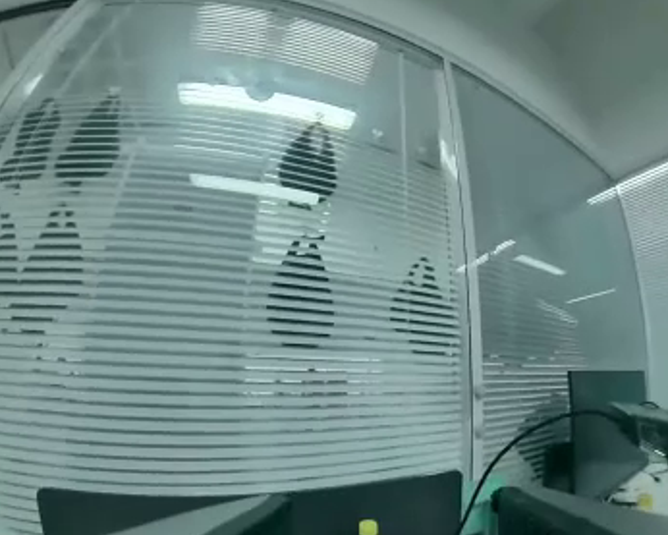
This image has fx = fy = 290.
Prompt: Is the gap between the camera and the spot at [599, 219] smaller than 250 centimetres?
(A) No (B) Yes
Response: B

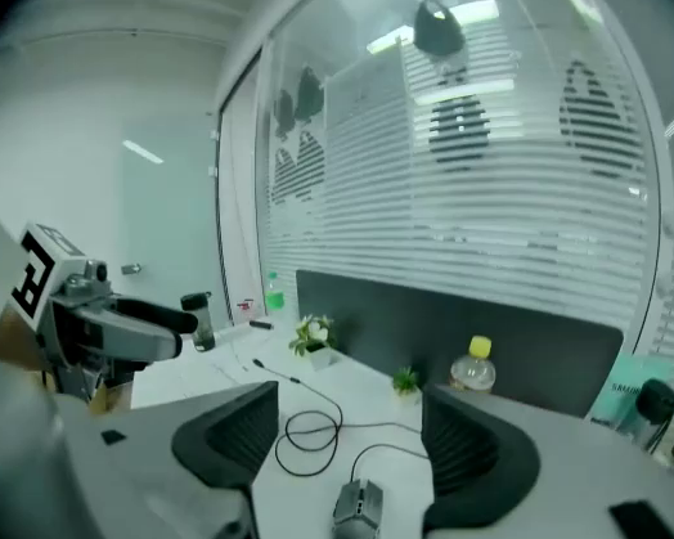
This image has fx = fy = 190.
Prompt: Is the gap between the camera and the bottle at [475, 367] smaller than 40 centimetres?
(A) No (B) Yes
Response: B

